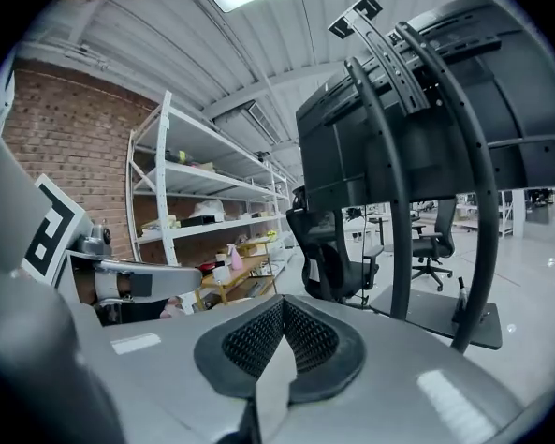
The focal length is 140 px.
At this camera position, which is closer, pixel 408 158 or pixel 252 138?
pixel 408 158

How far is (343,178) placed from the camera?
1.705 ft

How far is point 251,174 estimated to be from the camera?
2.554 m

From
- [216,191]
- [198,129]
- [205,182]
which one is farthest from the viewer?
[216,191]

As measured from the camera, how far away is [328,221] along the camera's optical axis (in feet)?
2.595

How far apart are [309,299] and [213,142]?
60.86 inches

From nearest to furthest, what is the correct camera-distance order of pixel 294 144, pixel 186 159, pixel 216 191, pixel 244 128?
pixel 186 159, pixel 216 191, pixel 244 128, pixel 294 144

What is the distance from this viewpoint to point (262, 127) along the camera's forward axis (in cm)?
213.9

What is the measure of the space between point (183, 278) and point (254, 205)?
2876 mm

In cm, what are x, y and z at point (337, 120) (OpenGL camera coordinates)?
(22.0, 38.3, -43.8)

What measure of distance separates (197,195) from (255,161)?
2.955 ft

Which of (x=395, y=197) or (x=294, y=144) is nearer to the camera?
(x=395, y=197)

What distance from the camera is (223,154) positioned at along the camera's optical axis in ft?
5.033

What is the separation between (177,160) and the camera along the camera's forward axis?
0.736 m

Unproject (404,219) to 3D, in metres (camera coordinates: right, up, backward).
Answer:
(0.300, 0.006, -0.263)

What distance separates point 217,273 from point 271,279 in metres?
0.526

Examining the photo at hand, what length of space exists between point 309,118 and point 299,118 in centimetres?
12.1

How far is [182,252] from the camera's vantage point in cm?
136.4

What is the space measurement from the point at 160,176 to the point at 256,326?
0.928 meters

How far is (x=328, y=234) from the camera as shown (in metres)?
0.810

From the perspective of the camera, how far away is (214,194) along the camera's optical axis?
1.819 meters

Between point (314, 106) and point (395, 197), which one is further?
point (314, 106)

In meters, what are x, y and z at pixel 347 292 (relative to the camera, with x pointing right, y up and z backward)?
(0.435, -0.443, -0.769)
